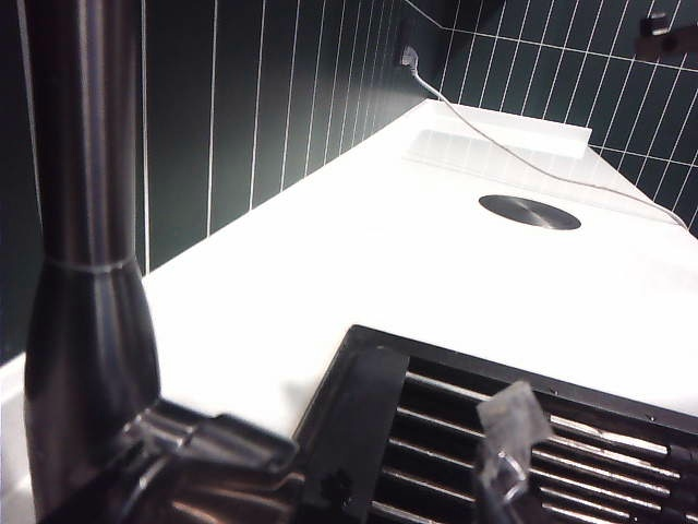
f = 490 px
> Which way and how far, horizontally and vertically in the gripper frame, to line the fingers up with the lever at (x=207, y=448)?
3.8 cm to the left / 4.5 cm down.
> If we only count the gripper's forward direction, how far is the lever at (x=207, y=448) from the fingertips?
4.2 cm.
